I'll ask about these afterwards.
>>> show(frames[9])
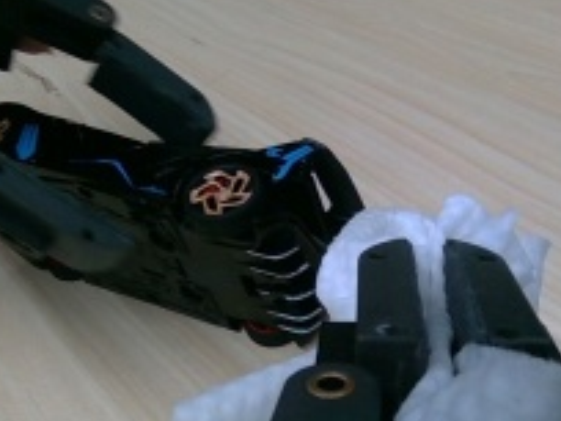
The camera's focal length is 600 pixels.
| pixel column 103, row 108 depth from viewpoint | 330 millimeters |
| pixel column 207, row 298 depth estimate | 196 millimeters |
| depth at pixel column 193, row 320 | 216 millimeters |
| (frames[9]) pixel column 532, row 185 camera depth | 232 millimeters |
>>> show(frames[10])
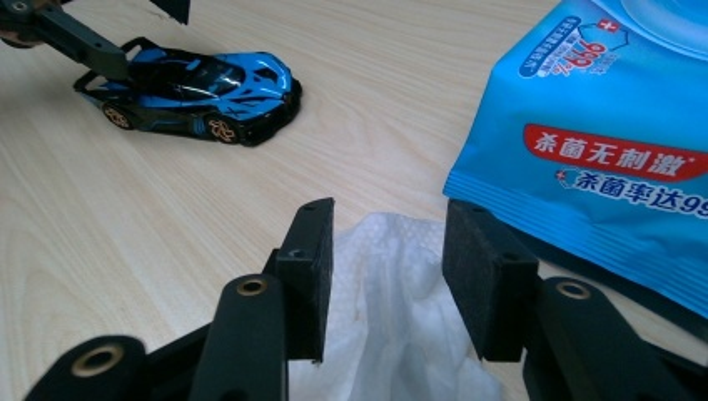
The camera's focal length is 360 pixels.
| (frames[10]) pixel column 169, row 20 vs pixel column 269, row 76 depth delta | 146 millimeters |
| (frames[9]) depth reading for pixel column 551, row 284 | 195 millimeters |
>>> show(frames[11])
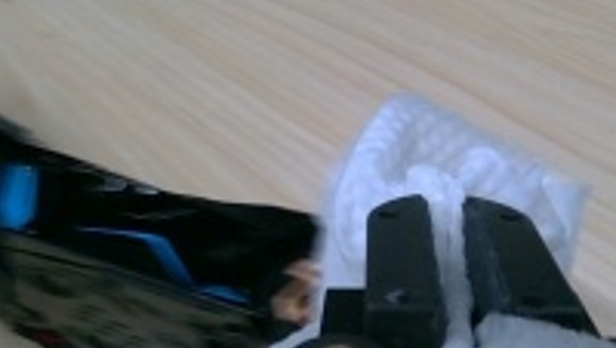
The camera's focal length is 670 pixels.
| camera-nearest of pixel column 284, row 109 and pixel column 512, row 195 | Pixel column 512, row 195 |
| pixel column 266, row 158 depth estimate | 238 millimeters |
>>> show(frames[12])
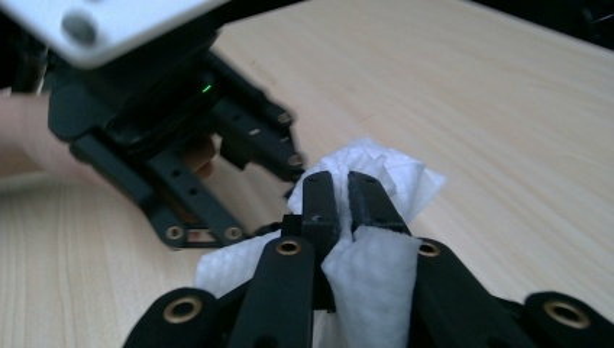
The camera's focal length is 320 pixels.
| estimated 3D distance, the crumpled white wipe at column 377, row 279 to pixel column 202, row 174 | 150 millimeters |
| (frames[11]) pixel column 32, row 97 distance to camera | 284 millimeters |
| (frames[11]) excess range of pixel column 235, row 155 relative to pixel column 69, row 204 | 99 millimeters |
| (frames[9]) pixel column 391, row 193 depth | 243 millimeters |
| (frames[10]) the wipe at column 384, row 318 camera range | 141 millimeters |
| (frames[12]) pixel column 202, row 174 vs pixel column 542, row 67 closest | Pixel column 202, row 174 |
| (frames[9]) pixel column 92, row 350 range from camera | 215 millimeters |
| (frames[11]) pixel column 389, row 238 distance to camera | 89 millimeters |
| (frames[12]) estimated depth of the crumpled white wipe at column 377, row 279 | 62 millimeters |
